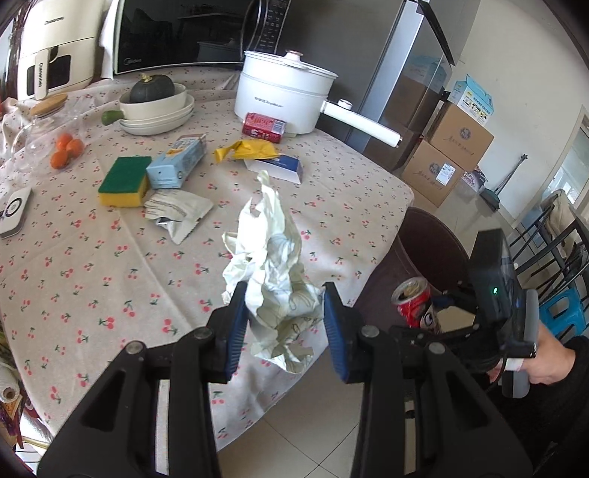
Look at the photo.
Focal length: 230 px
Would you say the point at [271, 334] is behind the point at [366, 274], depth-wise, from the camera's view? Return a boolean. false
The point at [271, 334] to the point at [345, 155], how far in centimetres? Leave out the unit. 51.0
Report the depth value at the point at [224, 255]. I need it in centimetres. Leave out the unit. 25.0
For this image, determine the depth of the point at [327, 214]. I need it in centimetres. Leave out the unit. 33.3
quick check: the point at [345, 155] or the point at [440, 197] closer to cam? point at [345, 155]
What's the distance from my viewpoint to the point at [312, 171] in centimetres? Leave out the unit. 41.3
